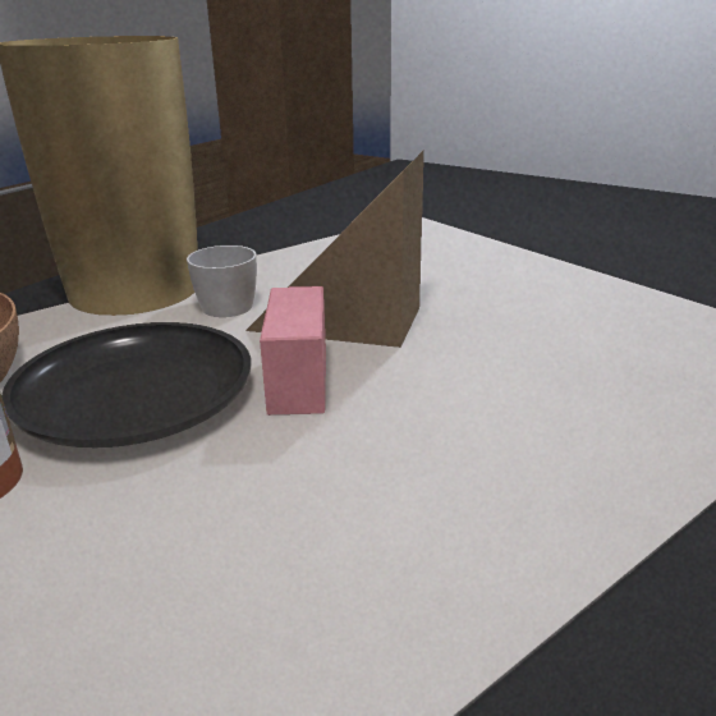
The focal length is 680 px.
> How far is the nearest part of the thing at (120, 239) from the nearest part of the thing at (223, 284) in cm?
1.1
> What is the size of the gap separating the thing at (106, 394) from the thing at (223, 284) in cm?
3.9
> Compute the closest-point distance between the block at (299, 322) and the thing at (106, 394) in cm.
1.0
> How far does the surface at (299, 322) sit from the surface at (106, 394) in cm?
11.9
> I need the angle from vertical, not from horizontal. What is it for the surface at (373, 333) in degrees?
0
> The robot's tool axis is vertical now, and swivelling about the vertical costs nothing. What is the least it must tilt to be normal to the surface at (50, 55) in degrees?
90
